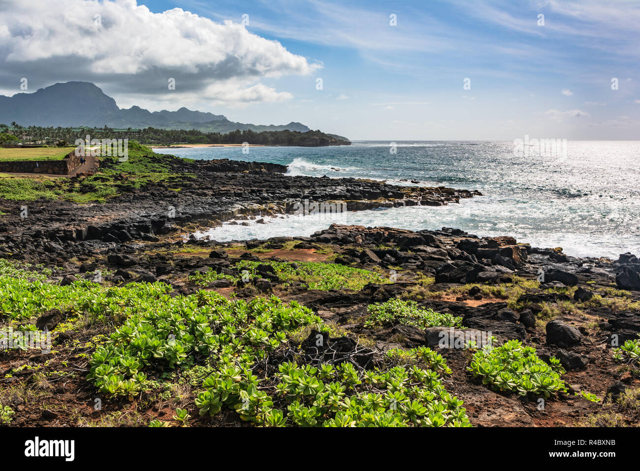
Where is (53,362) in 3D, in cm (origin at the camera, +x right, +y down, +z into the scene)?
(-372, 177, 530)

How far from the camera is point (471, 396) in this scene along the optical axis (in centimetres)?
525

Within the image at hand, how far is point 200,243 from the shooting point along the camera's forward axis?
853 inches

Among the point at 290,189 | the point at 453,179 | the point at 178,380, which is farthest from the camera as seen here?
the point at 453,179

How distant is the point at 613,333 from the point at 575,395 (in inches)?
143

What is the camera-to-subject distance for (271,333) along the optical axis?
644cm

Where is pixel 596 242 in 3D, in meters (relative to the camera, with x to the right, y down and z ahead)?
(18.95, 0.49, 25.94)

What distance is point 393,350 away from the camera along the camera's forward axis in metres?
6.15

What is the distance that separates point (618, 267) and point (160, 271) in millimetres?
21163

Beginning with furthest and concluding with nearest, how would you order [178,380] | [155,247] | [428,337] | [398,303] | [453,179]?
[453,179]
[155,247]
[398,303]
[428,337]
[178,380]

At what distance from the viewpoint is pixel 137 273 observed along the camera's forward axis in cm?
1258

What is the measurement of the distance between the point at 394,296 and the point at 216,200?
24.7m

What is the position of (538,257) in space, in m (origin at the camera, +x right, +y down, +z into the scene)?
(12.47, 1.25, 21.61)

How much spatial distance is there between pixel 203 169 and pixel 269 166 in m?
14.2

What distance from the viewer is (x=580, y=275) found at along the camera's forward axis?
17141 millimetres

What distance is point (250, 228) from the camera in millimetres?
27656

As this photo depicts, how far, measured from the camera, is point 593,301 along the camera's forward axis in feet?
38.6

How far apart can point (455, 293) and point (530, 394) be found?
740cm

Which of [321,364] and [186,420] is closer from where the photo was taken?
[186,420]

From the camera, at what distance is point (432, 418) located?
401 centimetres

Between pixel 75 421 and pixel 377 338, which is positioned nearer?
pixel 75 421

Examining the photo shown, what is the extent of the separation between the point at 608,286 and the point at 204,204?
2652 cm
